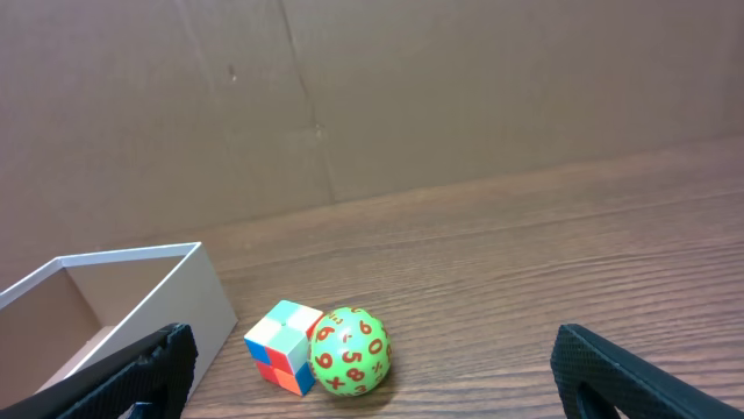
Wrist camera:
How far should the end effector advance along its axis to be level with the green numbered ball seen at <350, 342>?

13.7 centimetres

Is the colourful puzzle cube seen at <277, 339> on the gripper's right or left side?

left

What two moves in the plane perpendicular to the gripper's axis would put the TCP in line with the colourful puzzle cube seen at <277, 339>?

left 7.5 centimetres, down 15.2 centimetres

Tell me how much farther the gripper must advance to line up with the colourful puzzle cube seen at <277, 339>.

16.1 centimetres

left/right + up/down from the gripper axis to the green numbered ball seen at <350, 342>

left 1.4 centimetres, down 13.2 centimetres

